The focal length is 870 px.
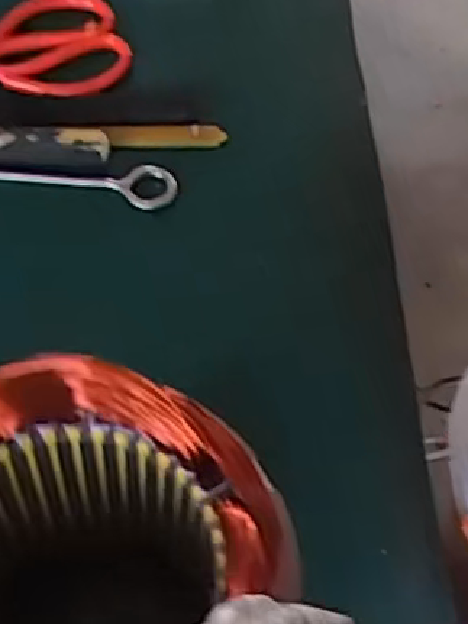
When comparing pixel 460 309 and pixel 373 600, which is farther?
pixel 460 309

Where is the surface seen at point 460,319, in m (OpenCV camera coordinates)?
(0.375, 0.013, 1.459)

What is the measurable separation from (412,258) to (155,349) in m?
0.920

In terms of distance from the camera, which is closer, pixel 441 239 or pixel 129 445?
pixel 129 445

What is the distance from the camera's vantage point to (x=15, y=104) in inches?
22.93

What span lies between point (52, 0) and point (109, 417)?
15.63 inches

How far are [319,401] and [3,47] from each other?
33.4 centimetres

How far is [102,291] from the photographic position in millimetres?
578

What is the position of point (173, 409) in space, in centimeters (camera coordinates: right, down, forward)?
(-2.1, 3.4, 30.2)

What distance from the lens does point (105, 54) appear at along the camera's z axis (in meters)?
0.607

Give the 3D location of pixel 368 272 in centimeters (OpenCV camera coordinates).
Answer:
(9.1, -2.6, 59.4)

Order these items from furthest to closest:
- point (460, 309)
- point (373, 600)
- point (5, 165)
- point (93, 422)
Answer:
point (460, 309) → point (373, 600) → point (5, 165) → point (93, 422)

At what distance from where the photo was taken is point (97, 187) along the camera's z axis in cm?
55.5

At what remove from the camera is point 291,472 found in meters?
0.675

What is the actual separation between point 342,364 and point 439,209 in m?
0.901

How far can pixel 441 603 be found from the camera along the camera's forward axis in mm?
707

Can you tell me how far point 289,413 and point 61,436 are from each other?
35.0cm

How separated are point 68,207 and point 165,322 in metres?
0.106

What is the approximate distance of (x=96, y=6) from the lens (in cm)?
62.0

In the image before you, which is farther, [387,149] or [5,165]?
[387,149]

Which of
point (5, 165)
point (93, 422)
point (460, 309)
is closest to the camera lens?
point (93, 422)

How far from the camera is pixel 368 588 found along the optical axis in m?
0.704

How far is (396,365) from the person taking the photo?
25.50 inches
